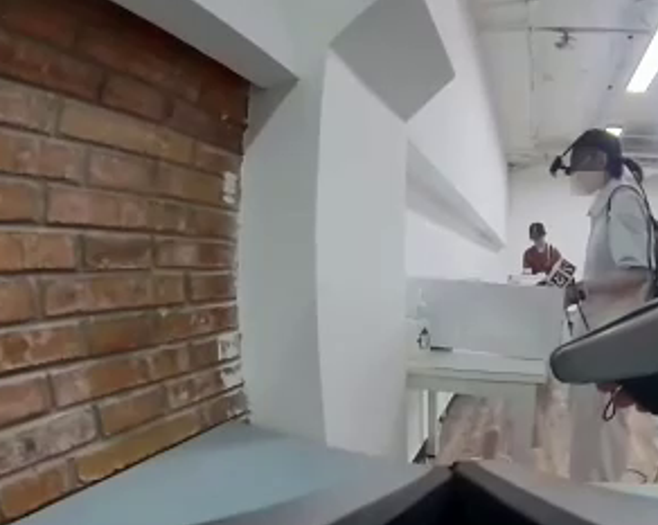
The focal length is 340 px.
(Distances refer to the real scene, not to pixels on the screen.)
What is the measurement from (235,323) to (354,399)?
0.289 m

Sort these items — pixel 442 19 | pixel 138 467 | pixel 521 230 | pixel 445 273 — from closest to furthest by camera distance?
1. pixel 138 467
2. pixel 442 19
3. pixel 445 273
4. pixel 521 230

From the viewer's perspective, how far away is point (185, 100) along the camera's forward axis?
58.5 cm

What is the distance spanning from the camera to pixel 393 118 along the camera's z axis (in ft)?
2.850

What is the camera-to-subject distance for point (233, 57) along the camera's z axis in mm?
568

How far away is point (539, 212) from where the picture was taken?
3614mm

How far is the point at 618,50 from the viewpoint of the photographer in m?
2.014

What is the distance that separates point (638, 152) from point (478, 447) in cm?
436.7

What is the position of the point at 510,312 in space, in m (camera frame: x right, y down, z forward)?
(0.544, 0.147, 0.921)

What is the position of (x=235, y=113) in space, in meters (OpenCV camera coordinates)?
(-0.193, -0.293, 0.681)

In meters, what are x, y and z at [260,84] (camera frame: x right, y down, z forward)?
(-0.146, -0.347, 0.661)

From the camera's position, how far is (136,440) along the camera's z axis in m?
0.483

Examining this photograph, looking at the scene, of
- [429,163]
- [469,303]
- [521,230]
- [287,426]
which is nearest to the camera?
[287,426]

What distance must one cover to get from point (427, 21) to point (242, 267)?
2.105 feet

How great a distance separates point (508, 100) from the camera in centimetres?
320.7

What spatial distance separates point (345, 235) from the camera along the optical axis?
0.682m

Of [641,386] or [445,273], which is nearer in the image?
[641,386]

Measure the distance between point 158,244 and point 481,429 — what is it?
6.503 feet

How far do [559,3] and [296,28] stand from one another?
7.958 feet

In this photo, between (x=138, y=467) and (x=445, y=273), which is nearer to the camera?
(x=138, y=467)

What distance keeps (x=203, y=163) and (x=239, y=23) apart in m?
0.242

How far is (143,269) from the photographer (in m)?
0.530
